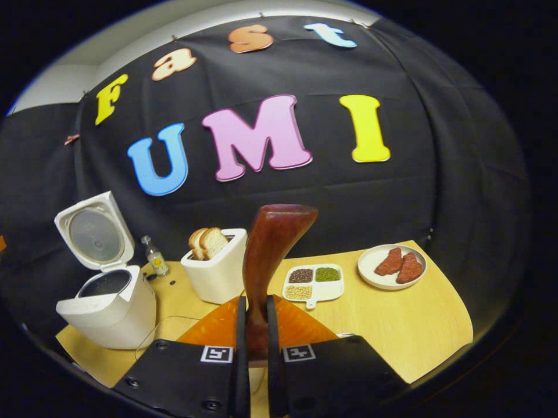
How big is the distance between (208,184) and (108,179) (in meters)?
0.611

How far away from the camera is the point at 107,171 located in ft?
2.130

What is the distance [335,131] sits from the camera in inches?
23.50

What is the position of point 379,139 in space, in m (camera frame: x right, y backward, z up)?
(0.390, -0.590, 0.294)

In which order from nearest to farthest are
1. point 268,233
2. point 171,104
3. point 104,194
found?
point 268,233 < point 104,194 < point 171,104

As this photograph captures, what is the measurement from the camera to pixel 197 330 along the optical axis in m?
0.076

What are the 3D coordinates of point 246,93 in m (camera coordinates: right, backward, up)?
(-0.105, -0.569, 0.494)

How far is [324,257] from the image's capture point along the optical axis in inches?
23.59

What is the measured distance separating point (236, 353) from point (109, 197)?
552 mm

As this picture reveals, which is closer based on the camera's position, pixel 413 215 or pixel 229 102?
pixel 229 102

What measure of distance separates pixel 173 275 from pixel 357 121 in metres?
0.984

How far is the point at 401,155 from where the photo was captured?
0.600 meters

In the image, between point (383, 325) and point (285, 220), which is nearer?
point (285, 220)

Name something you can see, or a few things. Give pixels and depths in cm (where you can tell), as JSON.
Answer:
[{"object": "brown wooden spoon", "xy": [272, 247], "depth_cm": 10.3}, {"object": "white toaster", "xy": [218, 276], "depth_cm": 41.0}, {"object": "clear container", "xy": [160, 326]}, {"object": "wooden table", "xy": [417, 331]}, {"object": "small bottle", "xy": [153, 255], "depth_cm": 58.2}, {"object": "rice cooker", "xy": [111, 310]}]

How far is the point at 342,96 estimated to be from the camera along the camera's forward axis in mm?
553

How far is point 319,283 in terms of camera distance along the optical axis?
460 millimetres

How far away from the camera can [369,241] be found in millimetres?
707

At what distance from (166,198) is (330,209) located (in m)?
0.680
